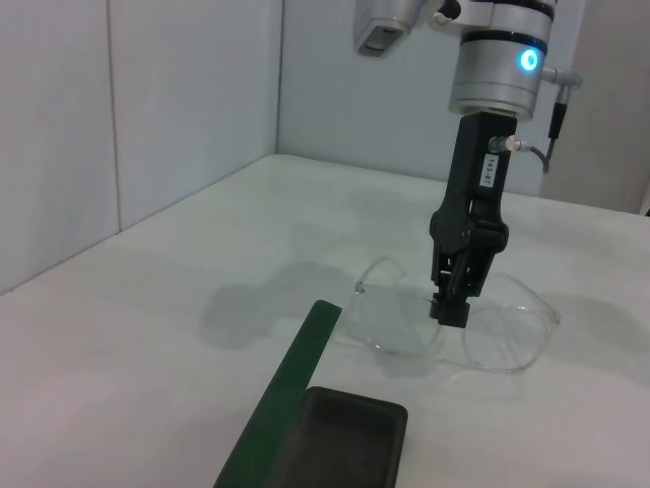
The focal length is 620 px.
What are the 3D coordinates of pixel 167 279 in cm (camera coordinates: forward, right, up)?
(54.0, -13.1, -2.8)

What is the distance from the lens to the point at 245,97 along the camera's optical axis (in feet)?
2.691

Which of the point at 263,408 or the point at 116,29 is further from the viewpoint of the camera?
the point at 116,29

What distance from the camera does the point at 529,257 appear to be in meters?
0.650

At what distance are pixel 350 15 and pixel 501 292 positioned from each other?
464mm

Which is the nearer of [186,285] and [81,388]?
[81,388]

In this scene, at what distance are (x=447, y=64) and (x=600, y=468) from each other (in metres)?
0.595

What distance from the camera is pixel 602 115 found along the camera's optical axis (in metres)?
1.060

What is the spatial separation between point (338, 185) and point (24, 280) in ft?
1.410

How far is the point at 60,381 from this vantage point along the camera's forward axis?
1.308 ft

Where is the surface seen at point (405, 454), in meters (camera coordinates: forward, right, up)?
(0.363, 0.051, -0.121)

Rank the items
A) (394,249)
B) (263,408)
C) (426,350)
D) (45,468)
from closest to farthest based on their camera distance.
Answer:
(263,408) → (45,468) → (426,350) → (394,249)

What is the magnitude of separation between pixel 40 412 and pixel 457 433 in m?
0.252

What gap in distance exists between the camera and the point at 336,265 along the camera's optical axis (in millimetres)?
594

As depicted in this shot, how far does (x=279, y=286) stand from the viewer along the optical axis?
1.791 feet

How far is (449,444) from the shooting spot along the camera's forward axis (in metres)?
0.373

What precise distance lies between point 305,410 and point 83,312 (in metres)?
0.202

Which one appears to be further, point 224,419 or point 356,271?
point 356,271

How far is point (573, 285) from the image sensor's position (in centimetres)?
59.7

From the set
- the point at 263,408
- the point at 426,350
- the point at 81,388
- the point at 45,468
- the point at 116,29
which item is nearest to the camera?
the point at 263,408

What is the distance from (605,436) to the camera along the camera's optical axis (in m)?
0.393

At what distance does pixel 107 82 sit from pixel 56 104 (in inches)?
2.56

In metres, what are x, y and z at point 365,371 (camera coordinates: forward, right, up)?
(0.436, 0.033, -0.088)
